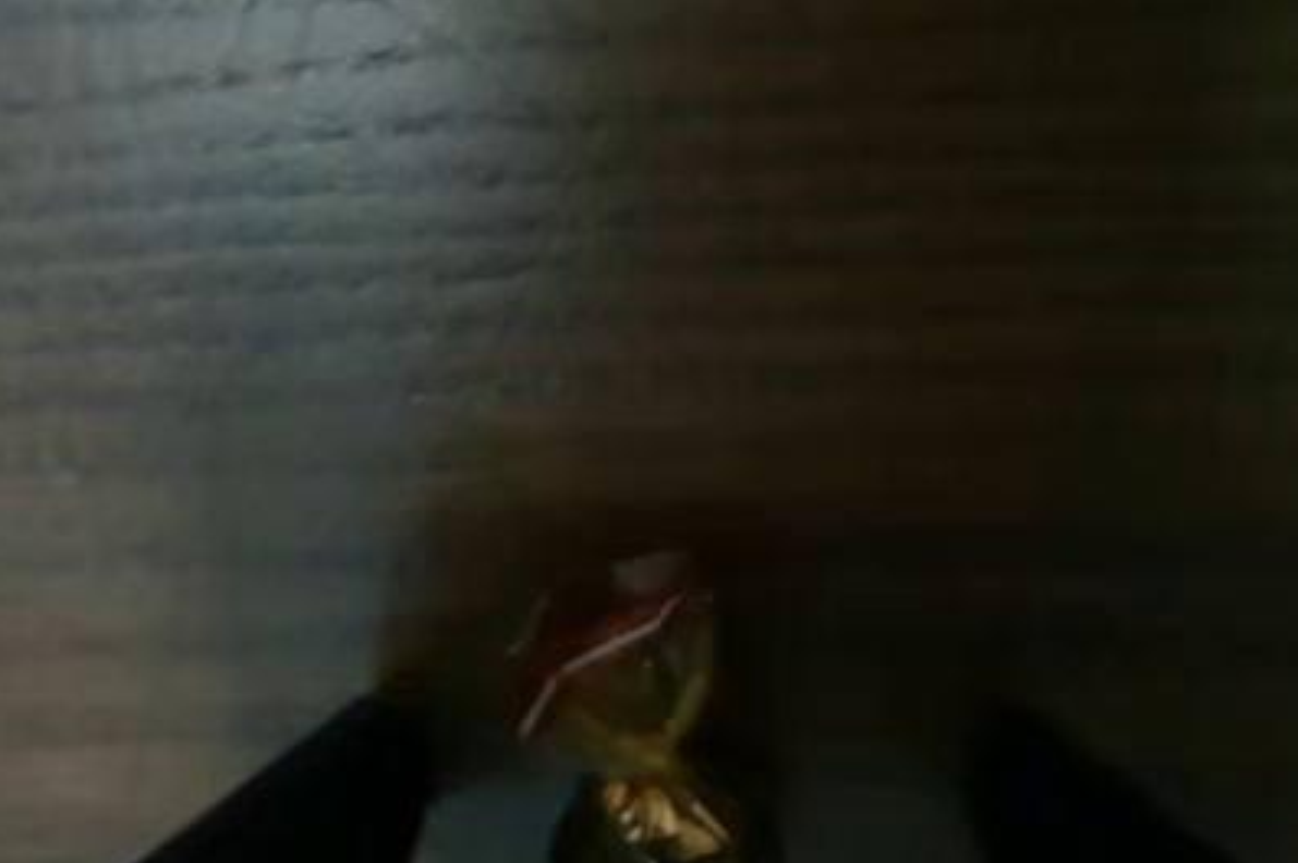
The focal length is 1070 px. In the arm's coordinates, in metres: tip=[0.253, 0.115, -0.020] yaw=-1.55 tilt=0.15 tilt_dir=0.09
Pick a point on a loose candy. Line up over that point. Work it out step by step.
Loose candy: pixel (639, 756)
Going straight down, the gripper lands at: (710, 704)
Error right in the image: about -0.005 m
Error up in the image: about 0.007 m (measured parallel to the ground, though from here the point appears below the landing spot)
Image right, in the arm's axes = (cos(yaw), sin(yaw)) = (cos(-1.55), sin(-1.55)) = (0.021, -1.000)
Image up, in the arm's axes = (-sin(yaw), cos(yaw)) = (1.000, 0.021)
Move = error right * image right + error up * image up = -0.005 * (0.021, -1.000) + 0.007 * (1.000, 0.021) = (0.007, 0.005) m
New position = tip + move = (0.253, 0.115) + (0.007, 0.005) = (0.260, 0.120) m
Length of the move = sqrt(0.007^2 + 0.005^2) = 0.009 m
Lined up before moving (within 0.02 m)? 0.009 < 0.02, so yes
